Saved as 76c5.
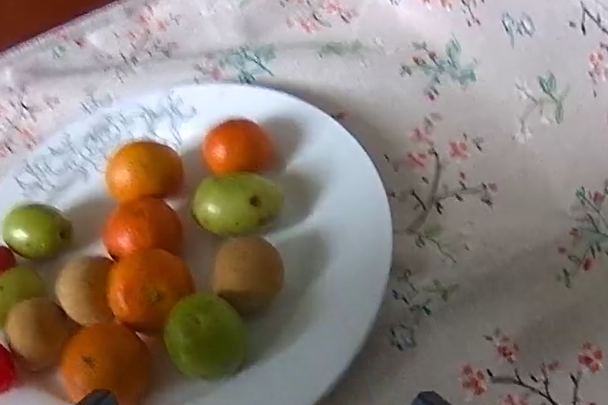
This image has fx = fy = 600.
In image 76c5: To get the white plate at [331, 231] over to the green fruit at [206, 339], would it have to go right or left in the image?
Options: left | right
left

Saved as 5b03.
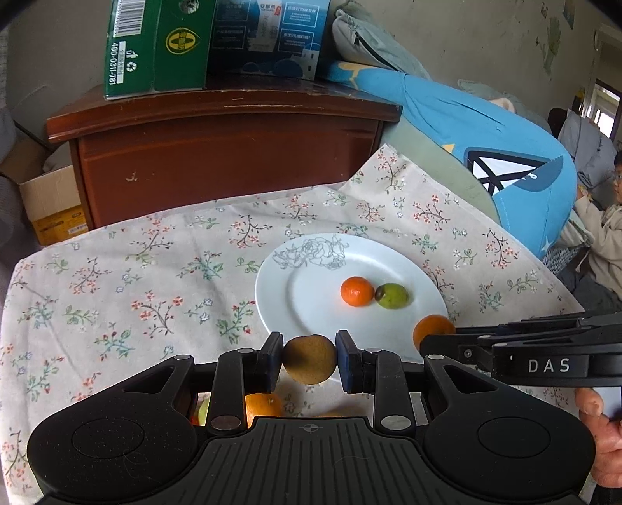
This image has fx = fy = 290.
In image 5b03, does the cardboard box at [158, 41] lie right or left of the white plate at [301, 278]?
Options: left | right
left

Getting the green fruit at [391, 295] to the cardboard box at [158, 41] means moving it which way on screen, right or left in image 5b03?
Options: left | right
left

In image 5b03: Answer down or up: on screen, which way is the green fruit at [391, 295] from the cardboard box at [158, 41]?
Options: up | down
down

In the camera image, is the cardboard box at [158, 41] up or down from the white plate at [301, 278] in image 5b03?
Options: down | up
up

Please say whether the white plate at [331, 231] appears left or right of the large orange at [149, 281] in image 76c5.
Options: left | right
right

